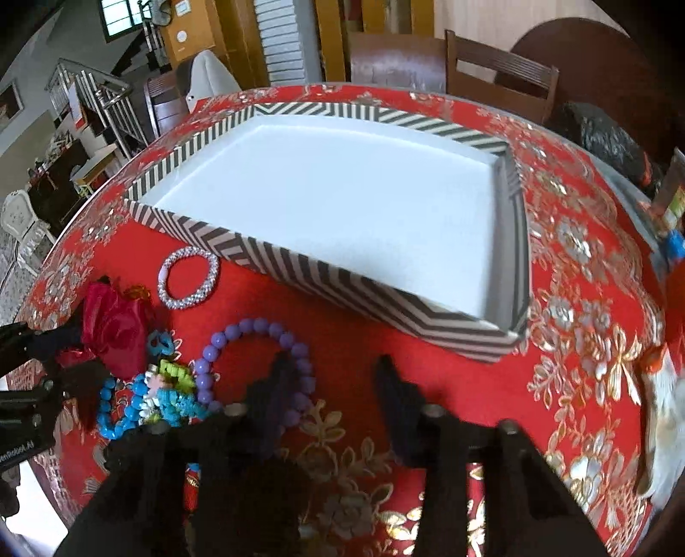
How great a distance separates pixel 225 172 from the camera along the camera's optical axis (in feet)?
0.801

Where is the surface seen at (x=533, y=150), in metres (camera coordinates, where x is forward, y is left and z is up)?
(0.255, -0.297, 0.210)

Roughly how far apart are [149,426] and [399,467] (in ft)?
0.351

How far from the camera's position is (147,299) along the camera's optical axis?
16.4 centimetres

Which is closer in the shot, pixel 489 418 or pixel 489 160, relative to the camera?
pixel 489 418

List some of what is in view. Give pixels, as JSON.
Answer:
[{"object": "purple bracelet", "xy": [257, 364]}]

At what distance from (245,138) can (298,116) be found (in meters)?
0.076

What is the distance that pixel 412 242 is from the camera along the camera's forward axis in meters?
0.168

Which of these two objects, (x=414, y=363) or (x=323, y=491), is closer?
(x=323, y=491)

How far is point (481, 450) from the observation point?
0.200 feet

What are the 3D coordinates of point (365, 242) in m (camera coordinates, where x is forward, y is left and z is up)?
(0.171, -0.023, 0.034)

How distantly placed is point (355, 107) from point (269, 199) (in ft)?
0.524

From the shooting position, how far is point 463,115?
12.23 inches

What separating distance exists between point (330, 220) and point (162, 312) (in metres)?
0.140

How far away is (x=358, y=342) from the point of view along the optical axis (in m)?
0.137

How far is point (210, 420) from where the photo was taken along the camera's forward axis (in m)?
0.071

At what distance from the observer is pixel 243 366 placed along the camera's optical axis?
0.134 meters

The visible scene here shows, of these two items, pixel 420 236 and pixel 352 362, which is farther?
pixel 420 236
